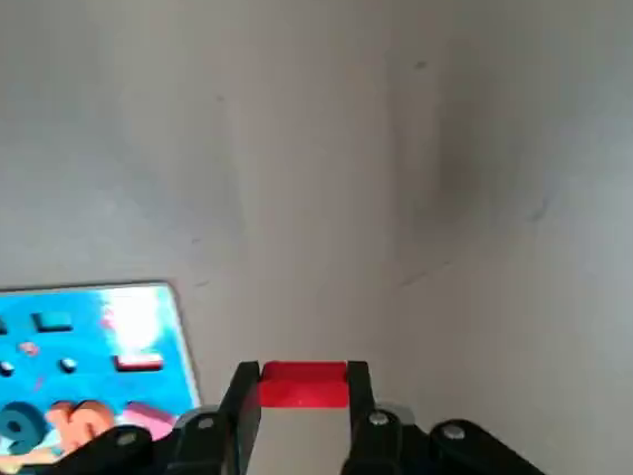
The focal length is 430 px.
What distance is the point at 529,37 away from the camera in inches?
7.92

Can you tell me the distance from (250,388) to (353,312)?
0.137 m

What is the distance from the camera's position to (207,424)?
0.355 feet

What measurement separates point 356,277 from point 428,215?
0.180 ft

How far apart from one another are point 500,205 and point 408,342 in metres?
0.099

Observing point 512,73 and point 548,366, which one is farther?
point 548,366

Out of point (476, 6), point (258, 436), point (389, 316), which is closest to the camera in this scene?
point (476, 6)

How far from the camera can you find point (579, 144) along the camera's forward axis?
0.707 ft

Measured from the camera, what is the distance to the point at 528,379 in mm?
265

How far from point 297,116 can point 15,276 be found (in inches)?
8.17

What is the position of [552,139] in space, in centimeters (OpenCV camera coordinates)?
(12.1, -5.0, 21.6)

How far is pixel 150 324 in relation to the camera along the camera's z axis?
275mm

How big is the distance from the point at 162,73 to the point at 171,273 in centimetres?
11.5

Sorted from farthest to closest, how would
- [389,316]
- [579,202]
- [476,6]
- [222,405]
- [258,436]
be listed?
[258,436] → [389,316] → [579,202] → [476,6] → [222,405]

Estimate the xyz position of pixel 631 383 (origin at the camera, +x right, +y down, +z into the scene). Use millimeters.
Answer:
(193, 90, 259)

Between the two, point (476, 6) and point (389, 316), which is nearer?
point (476, 6)

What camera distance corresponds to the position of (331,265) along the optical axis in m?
0.252

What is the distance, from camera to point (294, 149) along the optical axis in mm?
232

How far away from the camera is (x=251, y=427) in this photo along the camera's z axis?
132mm

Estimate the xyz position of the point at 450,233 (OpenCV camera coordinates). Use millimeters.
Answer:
(75, -3, 238)

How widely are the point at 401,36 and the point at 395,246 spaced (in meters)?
0.110

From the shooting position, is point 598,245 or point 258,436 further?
point 258,436

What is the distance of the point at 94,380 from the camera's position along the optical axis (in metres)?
0.294
